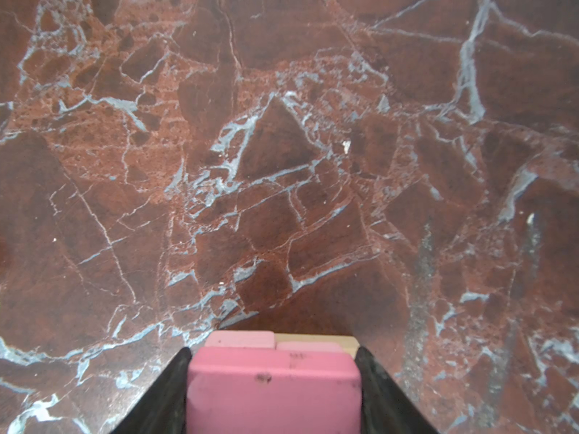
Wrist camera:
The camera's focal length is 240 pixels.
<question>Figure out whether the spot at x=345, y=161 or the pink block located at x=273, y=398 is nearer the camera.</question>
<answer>The pink block located at x=273, y=398, by the look of it.</answer>
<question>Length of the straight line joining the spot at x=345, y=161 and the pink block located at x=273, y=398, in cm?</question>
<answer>Estimated: 10.7 centimetres.</answer>
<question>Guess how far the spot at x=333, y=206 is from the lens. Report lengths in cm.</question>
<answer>About 13.4 centimetres from the camera.</answer>
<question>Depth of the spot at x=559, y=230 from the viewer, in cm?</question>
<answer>That's 14.0 centimetres.</answer>
